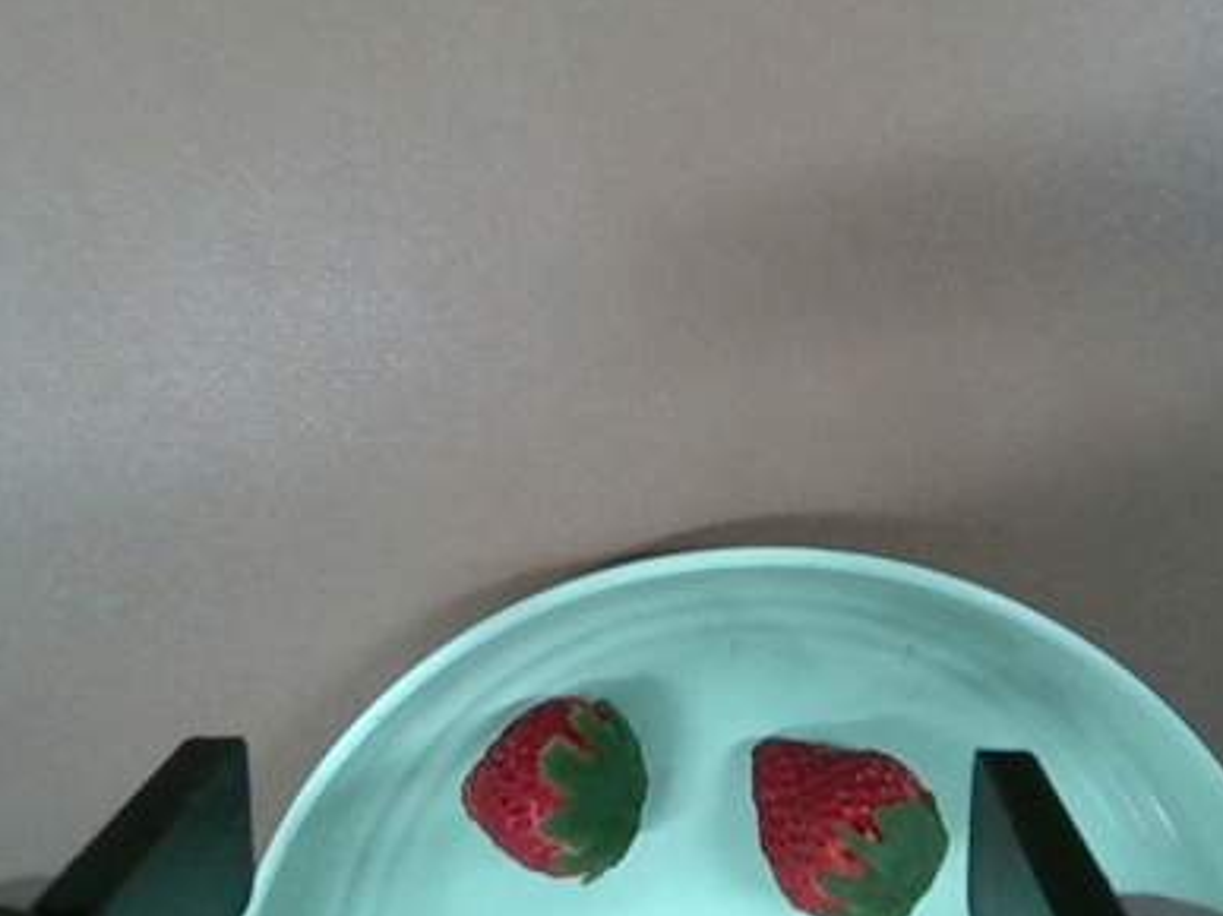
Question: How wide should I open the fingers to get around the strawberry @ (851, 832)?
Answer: around 3.5 cm

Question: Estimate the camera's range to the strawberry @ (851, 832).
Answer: around 21.2 cm

